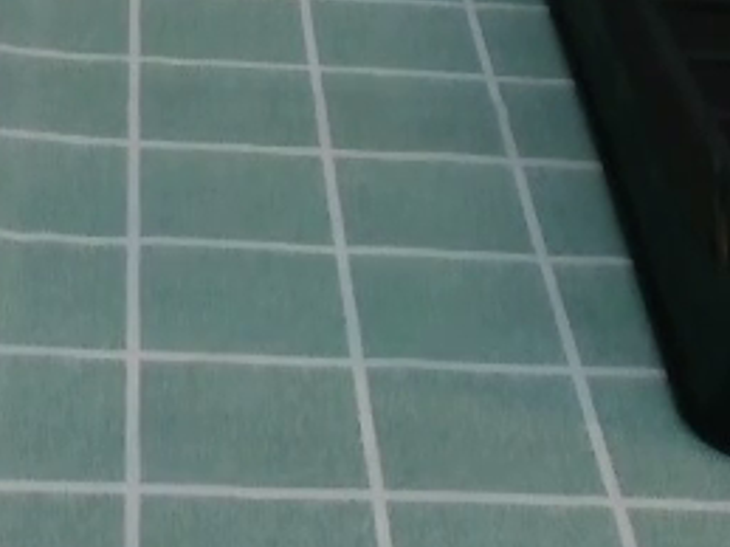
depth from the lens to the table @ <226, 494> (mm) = 365
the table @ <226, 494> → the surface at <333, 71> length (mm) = 177
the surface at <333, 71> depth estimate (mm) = 505
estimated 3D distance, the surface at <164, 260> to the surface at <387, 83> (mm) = 113
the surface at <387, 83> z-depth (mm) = 506
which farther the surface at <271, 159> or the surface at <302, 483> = surface at <271, 159>
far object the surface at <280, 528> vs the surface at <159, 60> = surface at <159, 60>
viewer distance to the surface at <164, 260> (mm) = 424
